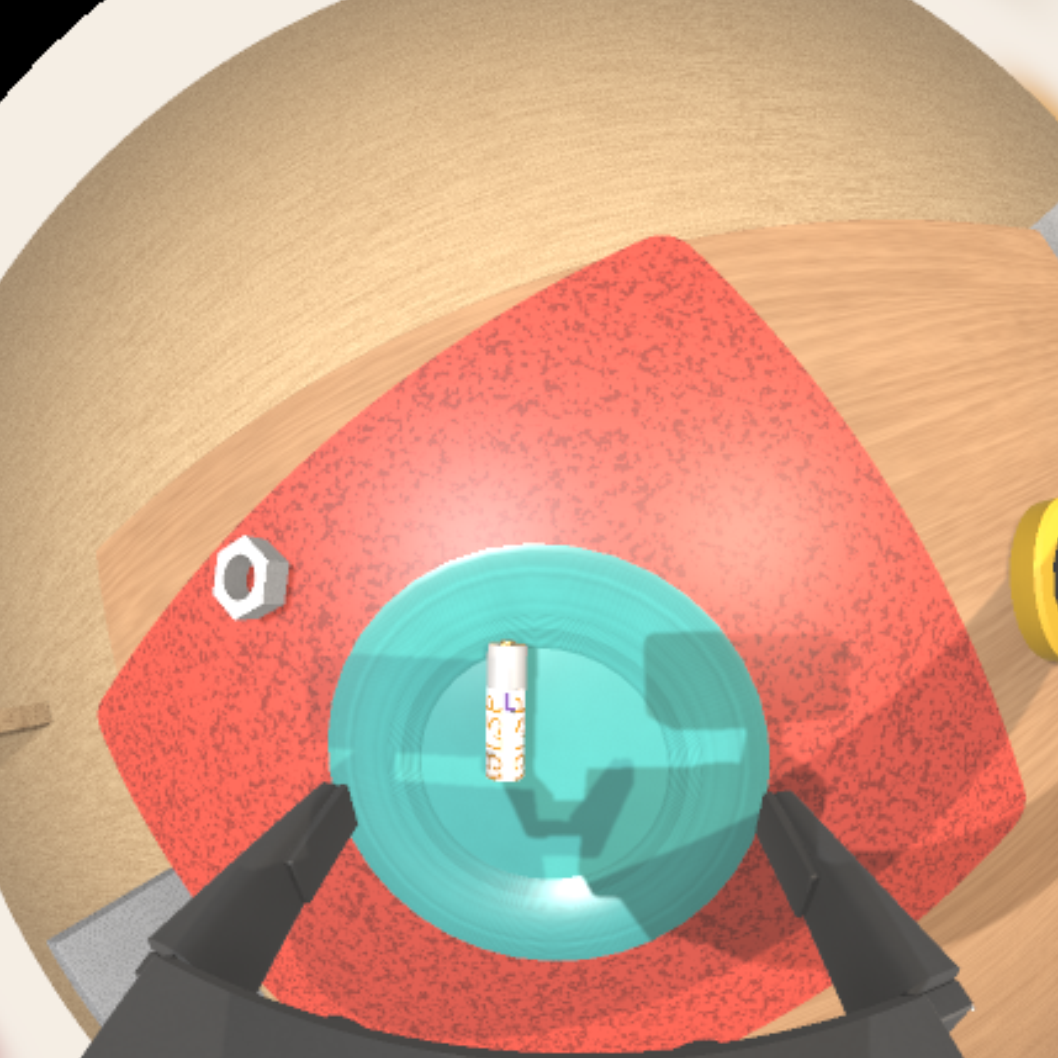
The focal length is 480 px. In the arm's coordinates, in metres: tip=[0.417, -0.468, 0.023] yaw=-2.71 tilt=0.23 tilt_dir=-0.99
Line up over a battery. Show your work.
Battery: at (506, 711)
Going straight down, the gripper lands at: (573, 725)
Gap right in the picture: about -0.022 m
Gap up in the picture: about 0.009 m
Picture right, in the arm's axes = (cos(yaw), sin(yaw)) = (cos(-2.71), sin(-2.71)) = (-0.908, -0.418)
Picture up, in the arm's axes = (-sin(yaw), cos(yaw)) = (0.418, -0.908)
Move = gap right * picture right + gap up * picture up = -0.022 * (-0.908, -0.418) + 0.009 * (0.418, -0.908) = (0.024, 0.001) m
New position = tip + move = (0.417, -0.468) + (0.024, 0.001) = (0.441, -0.467) m
Distance to move = sqrt(0.024^2 + 0.001^2) = 0.024 m
Lined up before moving (within 0.02 m)? 0.024 >= 0.02, so no
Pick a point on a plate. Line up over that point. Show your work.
Plate: at (598, 765)
Going straight down, the gripper lands at: (573, 725)
Gap right in the picture: about 0.010 m
Gap up in the picture: about -0.017 m
Picture right, in the arm's axes = (cos(yaw), sin(yaw)) = (cos(-2.71), sin(-2.71)) = (-0.908, -0.418)
Picture up, in the arm's axes = (-sin(yaw), cos(yaw)) = (0.418, -0.908)
Move = gap right * picture right + gap up * picture up = 0.010 * (-0.908, -0.418) + (-0.017) * (0.418, -0.908) = (-0.016, 0.011) m
New position = tip + move = (0.417, -0.468) + (-0.016, 0.011) = (0.401, -0.457) m
Distance to move = sqrt((-0.016)^2 + 0.011^2) = 0.019 m
Lined up before moving (within 0.02 m)? 0.019 < 0.02, so yes
